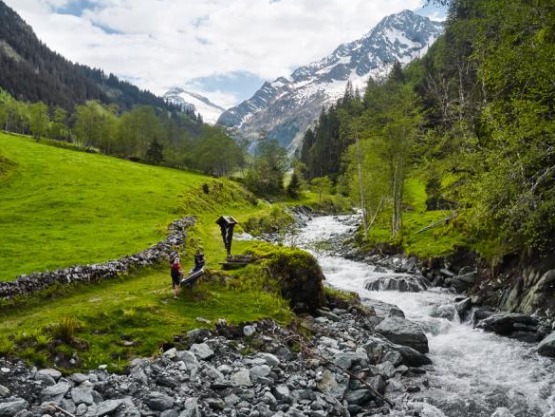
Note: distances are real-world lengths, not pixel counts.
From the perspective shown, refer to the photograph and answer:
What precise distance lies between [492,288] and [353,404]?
514 inches

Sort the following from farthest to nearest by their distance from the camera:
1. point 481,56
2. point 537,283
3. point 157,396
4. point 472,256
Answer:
point 472,256 > point 537,283 > point 481,56 > point 157,396

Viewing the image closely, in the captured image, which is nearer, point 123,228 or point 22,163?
point 123,228

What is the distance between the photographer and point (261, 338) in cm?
1528

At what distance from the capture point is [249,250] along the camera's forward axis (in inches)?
911

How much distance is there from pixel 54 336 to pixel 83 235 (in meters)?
20.4

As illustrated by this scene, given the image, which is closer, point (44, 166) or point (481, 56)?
point (481, 56)

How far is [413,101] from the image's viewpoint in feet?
129

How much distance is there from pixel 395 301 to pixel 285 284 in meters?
7.61

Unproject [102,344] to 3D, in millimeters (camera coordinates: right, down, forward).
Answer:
(-5141, 4034, 13745)

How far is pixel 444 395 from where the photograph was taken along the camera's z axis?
13.2 meters

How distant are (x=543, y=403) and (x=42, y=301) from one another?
1834 centimetres

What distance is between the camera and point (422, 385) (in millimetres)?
13912

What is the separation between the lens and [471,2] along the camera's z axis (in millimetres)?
16913

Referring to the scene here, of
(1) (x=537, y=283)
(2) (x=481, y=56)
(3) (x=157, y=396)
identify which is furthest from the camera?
(1) (x=537, y=283)

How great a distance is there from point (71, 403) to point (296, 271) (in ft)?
36.1

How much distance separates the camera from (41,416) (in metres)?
10.6

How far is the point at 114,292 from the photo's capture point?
65.7 ft

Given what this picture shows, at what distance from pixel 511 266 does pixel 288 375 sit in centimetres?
1451

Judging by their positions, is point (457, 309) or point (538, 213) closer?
point (538, 213)

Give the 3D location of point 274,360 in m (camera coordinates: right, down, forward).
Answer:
(-0.02, 4.84, 14.07)

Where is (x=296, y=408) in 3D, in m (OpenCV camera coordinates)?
(0.58, 5.42, 11.94)

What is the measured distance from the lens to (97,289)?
20.7m
